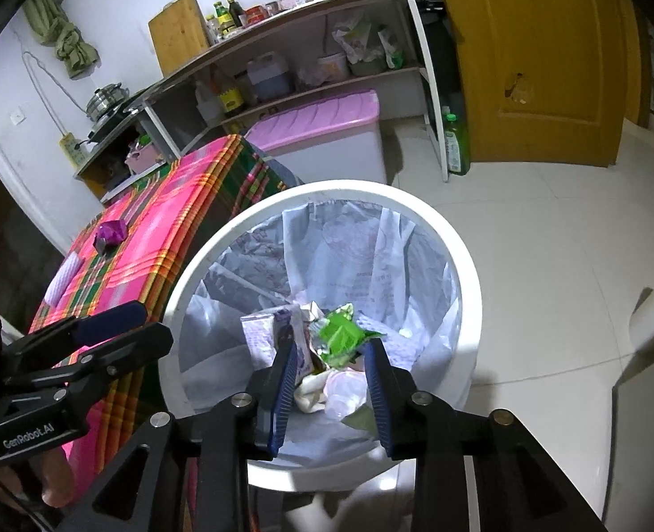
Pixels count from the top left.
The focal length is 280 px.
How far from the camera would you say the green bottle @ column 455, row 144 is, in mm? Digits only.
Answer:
824
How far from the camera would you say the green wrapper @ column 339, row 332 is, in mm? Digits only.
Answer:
242
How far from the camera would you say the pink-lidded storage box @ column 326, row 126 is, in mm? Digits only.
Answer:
772
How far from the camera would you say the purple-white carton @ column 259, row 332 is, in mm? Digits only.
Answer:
229
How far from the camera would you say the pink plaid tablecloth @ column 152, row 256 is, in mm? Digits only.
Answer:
236
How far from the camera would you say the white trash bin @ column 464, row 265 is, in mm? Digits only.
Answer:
155
